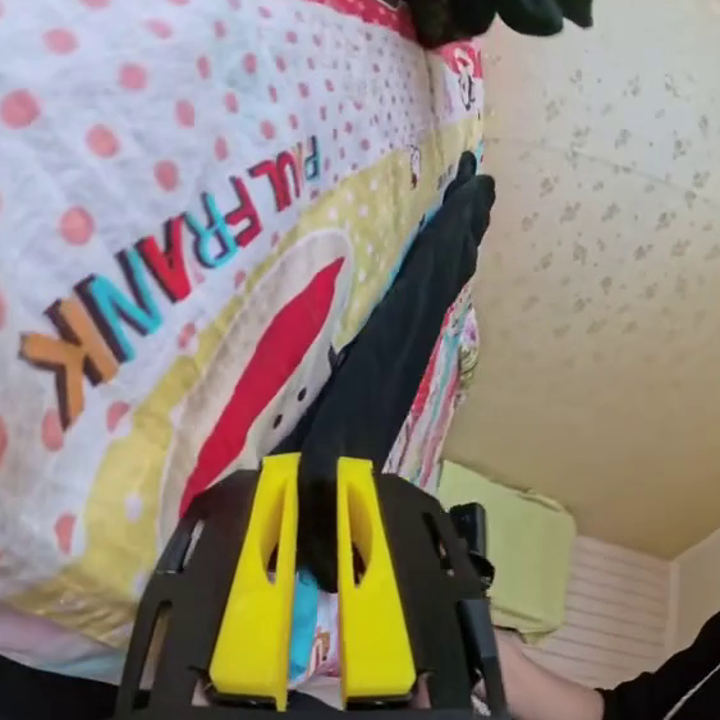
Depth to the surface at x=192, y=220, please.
5.3 inches.
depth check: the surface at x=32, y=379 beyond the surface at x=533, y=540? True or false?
False.
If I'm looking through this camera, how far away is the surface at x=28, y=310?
2.9 inches.
